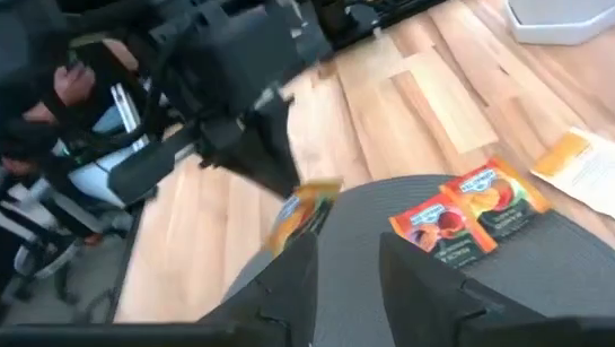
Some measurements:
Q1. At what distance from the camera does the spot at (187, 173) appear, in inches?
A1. About 21.9 inches from the camera.

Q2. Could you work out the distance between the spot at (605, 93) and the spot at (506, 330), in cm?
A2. ~40.6 centimetres

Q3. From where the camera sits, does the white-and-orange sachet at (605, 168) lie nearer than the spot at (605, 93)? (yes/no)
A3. yes

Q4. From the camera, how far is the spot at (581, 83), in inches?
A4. It's about 14.4 inches away.

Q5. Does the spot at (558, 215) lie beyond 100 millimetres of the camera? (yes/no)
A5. yes

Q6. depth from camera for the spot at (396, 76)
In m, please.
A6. The camera is 0.498 metres from the spot at (396, 76).

